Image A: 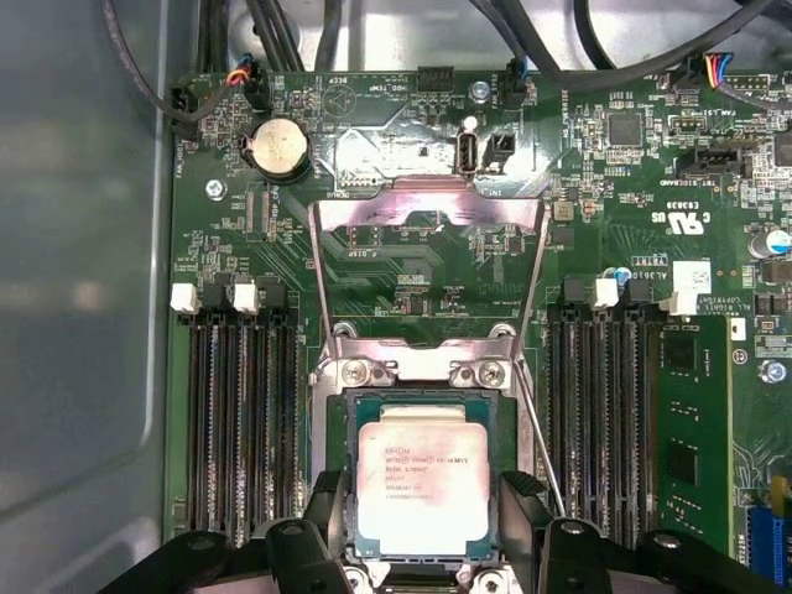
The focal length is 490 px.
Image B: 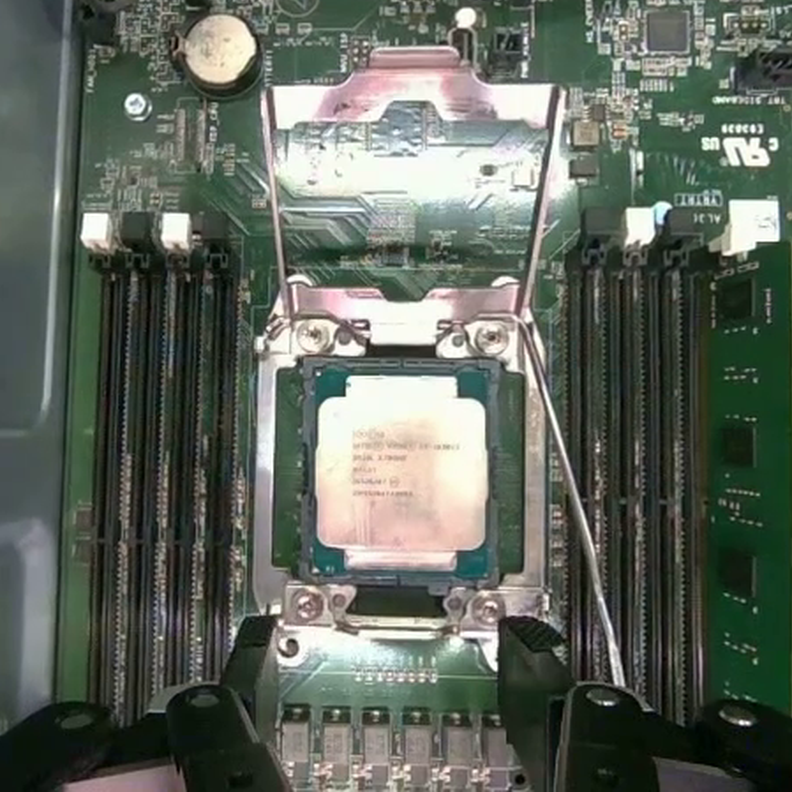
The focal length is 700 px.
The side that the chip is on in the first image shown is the right.
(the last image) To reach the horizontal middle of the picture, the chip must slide left.
